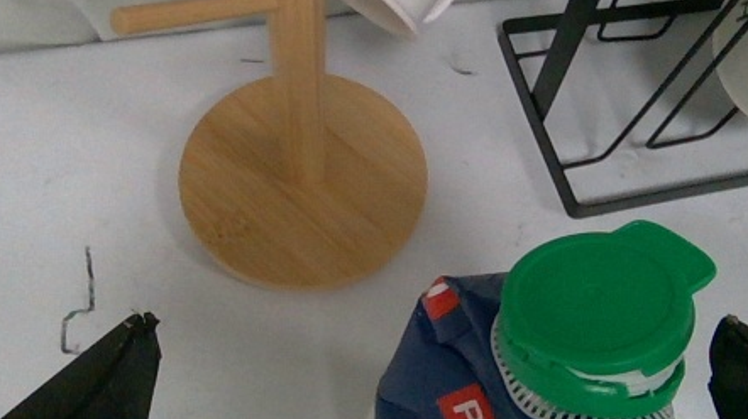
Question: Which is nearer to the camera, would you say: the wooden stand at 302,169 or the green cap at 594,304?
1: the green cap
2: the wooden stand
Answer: 1

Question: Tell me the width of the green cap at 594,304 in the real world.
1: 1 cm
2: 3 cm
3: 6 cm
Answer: 2

